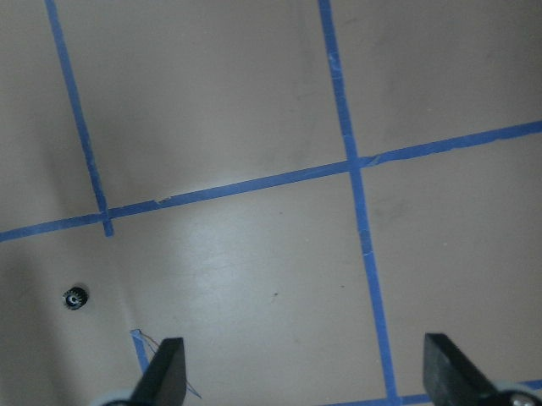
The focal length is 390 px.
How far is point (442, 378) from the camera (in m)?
0.13
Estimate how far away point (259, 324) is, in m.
0.39
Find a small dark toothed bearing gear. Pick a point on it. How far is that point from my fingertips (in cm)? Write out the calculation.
Where the fingertips would meet: at (301, 344), depth ≈ 16.0 cm
Small dark toothed bearing gear: at (76, 296), depth ≈ 40.4 cm
Ahead = object depth - fingertip depth = 40.4 - 16.0 = 24.4 cm
Right of the fingertips ≈ -21.3 cm
Down from the fingertips ≈ 3.8 cm
Distance = √(ahead² + right² + down²) = √(24.4² + (-21.3)² + 3.8²) = 32.6 cm
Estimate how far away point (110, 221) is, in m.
0.39
